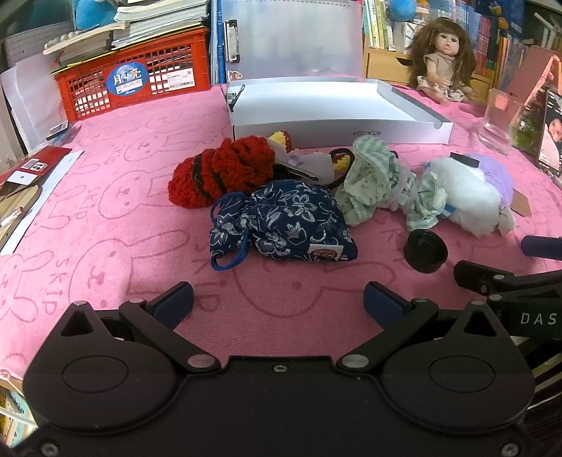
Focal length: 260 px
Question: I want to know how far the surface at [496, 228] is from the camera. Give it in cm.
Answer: about 19.2 centimeters

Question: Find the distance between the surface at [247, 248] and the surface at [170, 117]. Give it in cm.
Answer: about 33.2 centimeters

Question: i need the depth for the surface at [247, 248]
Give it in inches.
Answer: about 6.3 inches

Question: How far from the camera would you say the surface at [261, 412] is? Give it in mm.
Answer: about 43 millimeters

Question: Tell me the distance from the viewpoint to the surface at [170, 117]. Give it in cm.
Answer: about 38.2 centimeters

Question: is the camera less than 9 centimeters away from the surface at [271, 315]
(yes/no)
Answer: no

